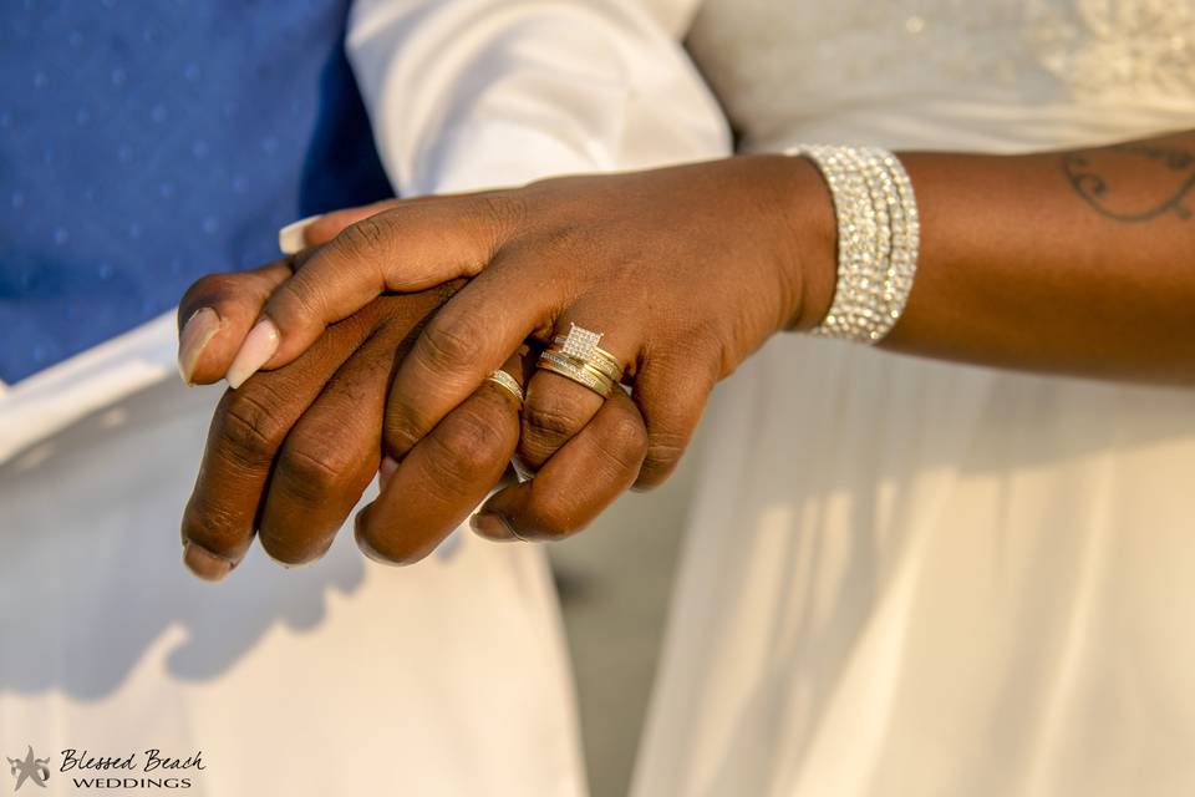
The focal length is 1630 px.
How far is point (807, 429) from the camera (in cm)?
65.4
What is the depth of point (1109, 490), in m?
0.586
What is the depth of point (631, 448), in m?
0.430
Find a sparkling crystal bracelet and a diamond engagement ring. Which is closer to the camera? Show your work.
Sparkling crystal bracelet: pixel (869, 238), depth ≈ 49.0 cm
Diamond engagement ring: pixel (583, 360), depth ≈ 42.7 cm
Depths: 42.7 < 49.0
Closer: diamond engagement ring
